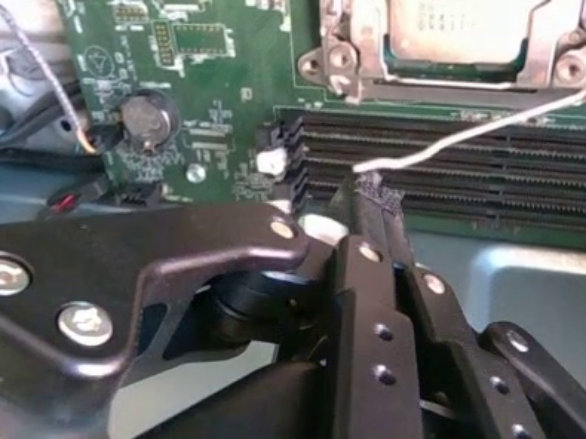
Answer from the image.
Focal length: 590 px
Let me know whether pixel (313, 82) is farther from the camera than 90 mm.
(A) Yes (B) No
(A) Yes
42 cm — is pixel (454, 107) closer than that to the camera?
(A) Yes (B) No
(A) Yes
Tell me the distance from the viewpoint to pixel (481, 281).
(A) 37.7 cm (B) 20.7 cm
(B) 20.7 cm
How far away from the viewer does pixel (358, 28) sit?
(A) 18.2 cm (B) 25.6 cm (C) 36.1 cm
(A) 18.2 cm
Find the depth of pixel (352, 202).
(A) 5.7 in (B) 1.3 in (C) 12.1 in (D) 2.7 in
(A) 5.7 in
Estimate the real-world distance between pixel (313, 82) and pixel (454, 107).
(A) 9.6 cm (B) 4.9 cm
(B) 4.9 cm
